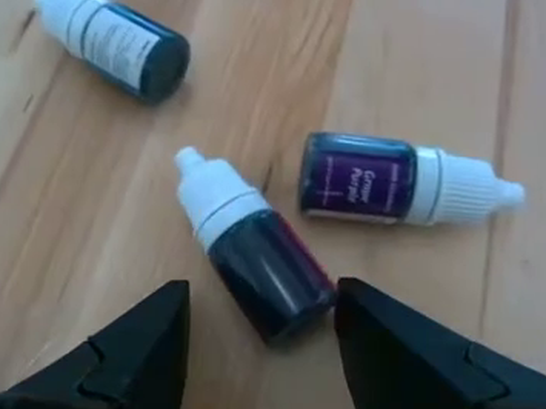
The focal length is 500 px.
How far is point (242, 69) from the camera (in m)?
0.140
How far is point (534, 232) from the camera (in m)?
0.117
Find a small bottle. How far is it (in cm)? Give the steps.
Location: (122, 42)
Edge pixels: (94, 67), (124, 6)
Apparent size = sqrt((124 - 94)**2 + (67 - 6)**2) = 68 px
True size ~ 1.7 cm
Depth = focal length * true size / apparent size = 500 * 1.7 / 68 = 12.5 cm
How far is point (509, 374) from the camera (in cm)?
6.5
